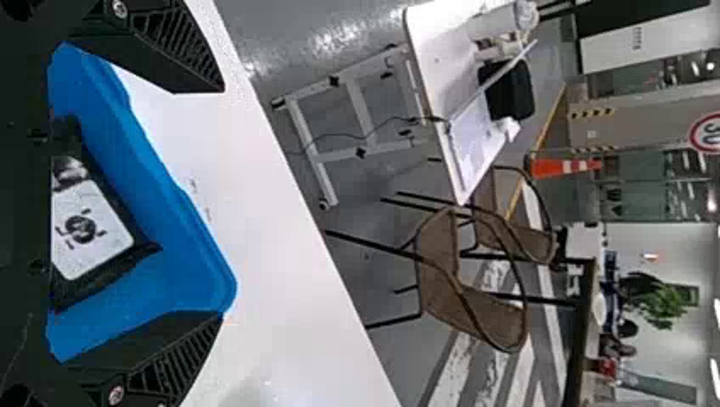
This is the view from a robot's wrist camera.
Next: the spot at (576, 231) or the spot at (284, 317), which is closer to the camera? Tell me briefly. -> Should be the spot at (284, 317).
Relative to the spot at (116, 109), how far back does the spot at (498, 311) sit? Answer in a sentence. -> My estimate is 136 cm.
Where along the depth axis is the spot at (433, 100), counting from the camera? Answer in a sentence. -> Its depth is about 103 cm.
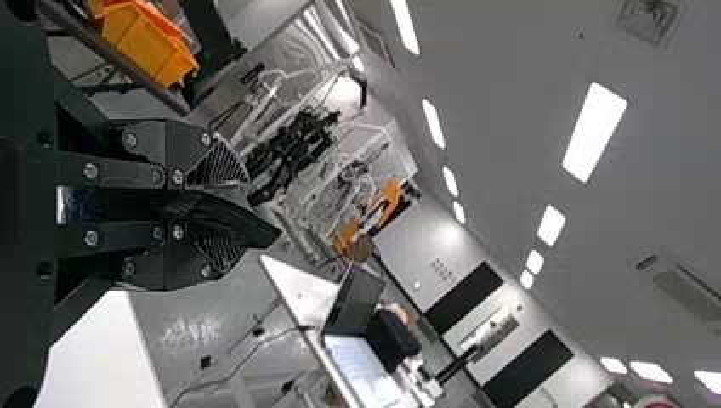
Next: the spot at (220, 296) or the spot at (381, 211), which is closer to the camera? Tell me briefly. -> Should be the spot at (220, 296).
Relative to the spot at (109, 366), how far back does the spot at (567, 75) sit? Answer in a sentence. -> My estimate is 232 cm.
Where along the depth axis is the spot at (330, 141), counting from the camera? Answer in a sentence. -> Its depth is about 346 cm.
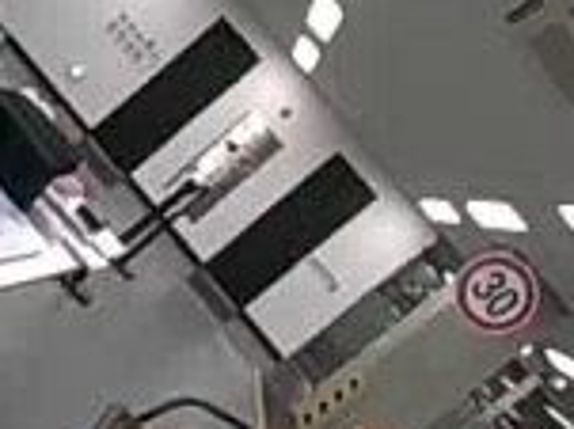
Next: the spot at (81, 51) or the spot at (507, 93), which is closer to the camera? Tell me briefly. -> Should be the spot at (507, 93).
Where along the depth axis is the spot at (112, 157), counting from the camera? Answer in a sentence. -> Its depth is about 844 cm.
